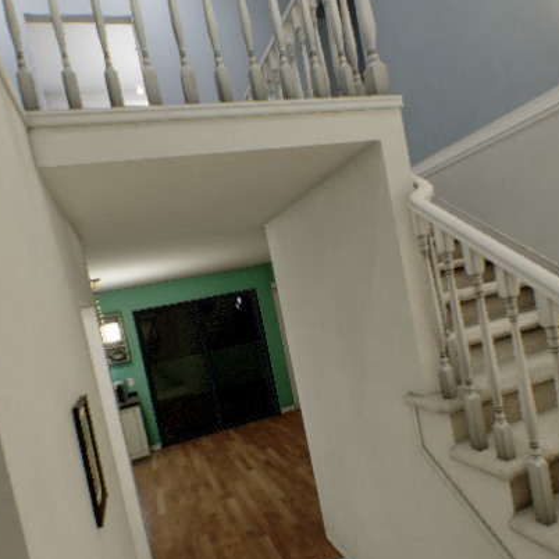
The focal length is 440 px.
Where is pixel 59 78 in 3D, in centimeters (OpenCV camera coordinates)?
(-277, -249, 597)

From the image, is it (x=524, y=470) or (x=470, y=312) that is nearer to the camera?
(x=524, y=470)

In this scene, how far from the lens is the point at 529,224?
2.66 metres

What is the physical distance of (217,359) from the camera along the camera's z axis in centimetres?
1865

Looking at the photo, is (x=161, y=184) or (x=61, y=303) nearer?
(x=61, y=303)

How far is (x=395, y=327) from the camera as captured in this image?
6.45 ft

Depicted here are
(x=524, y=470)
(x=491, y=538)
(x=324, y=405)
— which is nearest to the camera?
(x=524, y=470)

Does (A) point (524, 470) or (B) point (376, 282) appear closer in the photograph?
(A) point (524, 470)

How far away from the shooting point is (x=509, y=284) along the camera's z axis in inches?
54.0

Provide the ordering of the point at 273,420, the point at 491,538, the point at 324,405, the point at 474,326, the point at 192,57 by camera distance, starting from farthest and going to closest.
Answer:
1. the point at 273,420
2. the point at 192,57
3. the point at 324,405
4. the point at 474,326
5. the point at 491,538

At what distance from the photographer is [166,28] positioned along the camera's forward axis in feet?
14.9

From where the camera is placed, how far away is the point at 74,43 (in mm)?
5357

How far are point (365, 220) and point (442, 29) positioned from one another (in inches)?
73.3

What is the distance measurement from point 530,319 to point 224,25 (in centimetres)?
413

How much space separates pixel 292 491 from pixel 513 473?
330cm

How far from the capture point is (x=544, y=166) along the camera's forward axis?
99.4 inches

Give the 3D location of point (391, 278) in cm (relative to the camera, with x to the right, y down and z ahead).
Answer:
(49, 1, 194)

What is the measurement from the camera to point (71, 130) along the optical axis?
4.93 feet

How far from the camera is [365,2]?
1.94m

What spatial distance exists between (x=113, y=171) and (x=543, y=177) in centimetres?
227

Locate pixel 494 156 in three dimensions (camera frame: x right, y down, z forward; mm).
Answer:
(1350, -756, 2841)

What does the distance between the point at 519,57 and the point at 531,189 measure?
0.73m

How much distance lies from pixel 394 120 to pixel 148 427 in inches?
241
